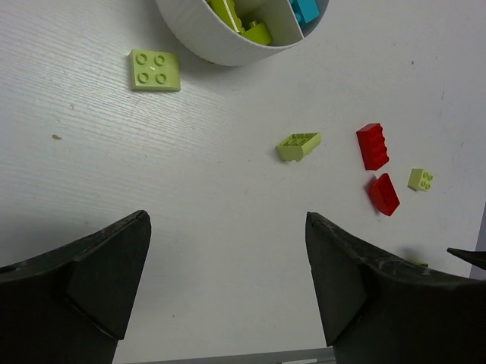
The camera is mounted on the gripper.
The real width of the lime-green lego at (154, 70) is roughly 4cm.
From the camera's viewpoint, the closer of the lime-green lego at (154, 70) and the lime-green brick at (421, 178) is the lime-green lego.
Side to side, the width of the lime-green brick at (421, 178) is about 4cm.
